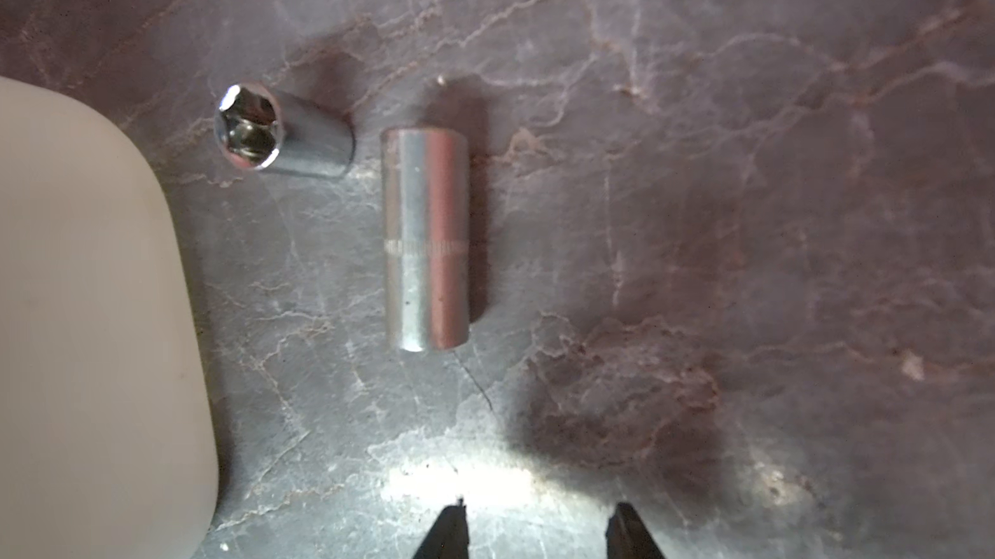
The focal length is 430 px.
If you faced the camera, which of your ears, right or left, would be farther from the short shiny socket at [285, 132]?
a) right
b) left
b
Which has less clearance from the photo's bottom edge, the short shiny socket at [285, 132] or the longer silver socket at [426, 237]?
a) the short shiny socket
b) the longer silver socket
b
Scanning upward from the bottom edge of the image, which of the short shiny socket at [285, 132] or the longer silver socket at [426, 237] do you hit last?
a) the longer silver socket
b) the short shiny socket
b
